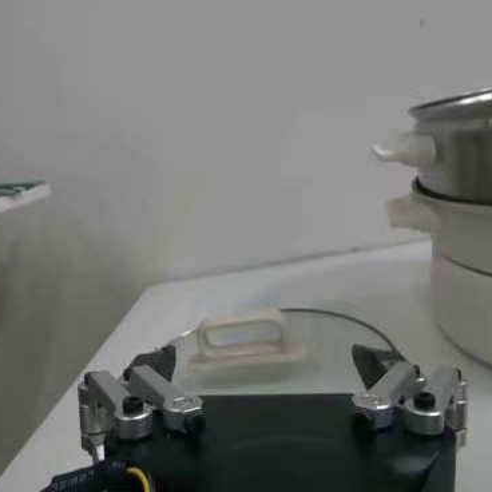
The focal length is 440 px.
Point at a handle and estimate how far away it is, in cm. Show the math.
Position in the image: (412, 149)
Endpoints: (373, 149), (435, 149)
Size in pixels = 435 - 373 = 62 px
True size: about 5.0 cm
Depth = focal length * true size / size in pixels = 440 * 5.0 / 62 = 35.5 cm
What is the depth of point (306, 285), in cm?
63.6
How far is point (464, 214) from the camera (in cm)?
34.0
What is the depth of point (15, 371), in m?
0.86
